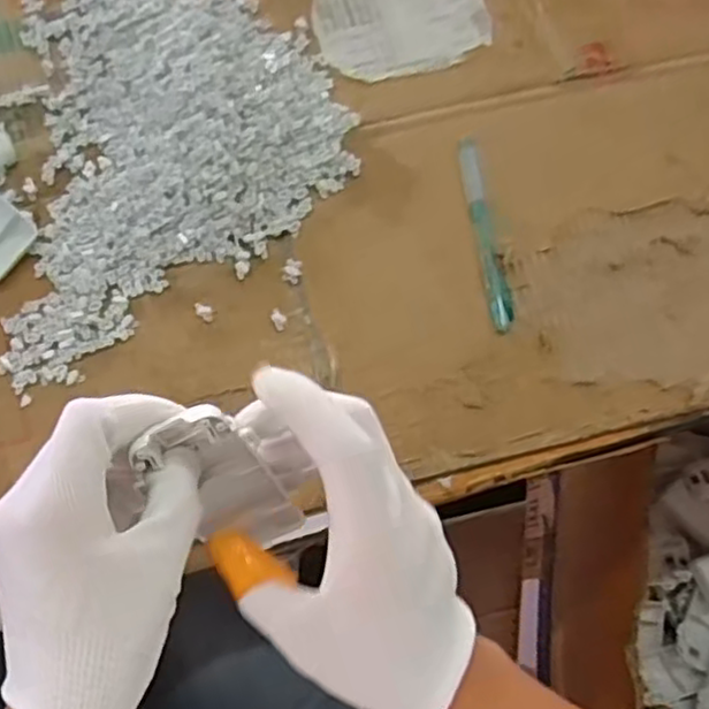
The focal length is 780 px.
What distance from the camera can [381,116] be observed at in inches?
21.28

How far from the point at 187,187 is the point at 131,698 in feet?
1.013

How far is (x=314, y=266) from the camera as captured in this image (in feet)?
1.622

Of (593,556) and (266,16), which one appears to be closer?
(266,16)

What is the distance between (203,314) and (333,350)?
0.269 feet

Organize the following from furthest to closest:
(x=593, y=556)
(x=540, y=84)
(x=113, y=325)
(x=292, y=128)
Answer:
(x=593, y=556) → (x=540, y=84) → (x=292, y=128) → (x=113, y=325)

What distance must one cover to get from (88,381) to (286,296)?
13.1 cm

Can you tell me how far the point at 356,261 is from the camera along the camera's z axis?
50.0 cm

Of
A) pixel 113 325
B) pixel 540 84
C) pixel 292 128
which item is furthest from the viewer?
pixel 540 84

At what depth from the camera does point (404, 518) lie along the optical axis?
29.7 centimetres

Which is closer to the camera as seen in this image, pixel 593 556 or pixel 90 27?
pixel 90 27

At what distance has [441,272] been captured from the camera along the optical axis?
0.510 meters

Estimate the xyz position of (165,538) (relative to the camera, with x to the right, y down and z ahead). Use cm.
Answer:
(-7.3, 7.0, 28.5)

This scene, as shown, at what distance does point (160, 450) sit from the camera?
0.303 metres

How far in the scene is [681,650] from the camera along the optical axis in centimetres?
70.9

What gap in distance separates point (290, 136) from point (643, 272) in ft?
0.777

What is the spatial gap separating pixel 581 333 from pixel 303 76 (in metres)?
0.240

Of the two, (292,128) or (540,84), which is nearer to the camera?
(292,128)

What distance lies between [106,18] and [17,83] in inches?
2.83

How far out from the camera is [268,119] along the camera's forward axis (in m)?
0.502

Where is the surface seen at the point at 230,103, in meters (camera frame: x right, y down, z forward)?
(-0.078, -0.149, 0.493)

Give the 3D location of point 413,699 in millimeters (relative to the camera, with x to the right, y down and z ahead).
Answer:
(24, 138, 301)

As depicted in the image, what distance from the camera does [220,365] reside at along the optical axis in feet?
1.527
